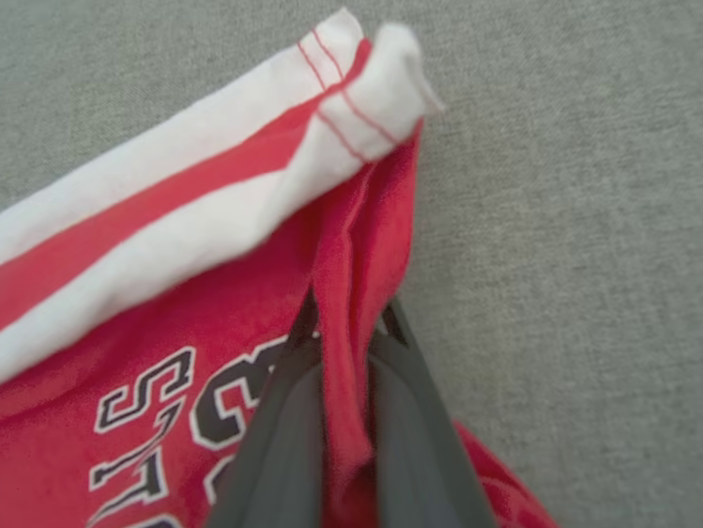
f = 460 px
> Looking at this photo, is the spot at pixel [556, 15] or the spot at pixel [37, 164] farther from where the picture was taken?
the spot at pixel [37, 164]
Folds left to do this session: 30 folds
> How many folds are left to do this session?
30 folds
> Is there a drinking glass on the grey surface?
No, there is no drinking glass on it.
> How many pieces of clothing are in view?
There is one piece of clothing in view.
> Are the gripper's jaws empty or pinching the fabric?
Pinching the fabric
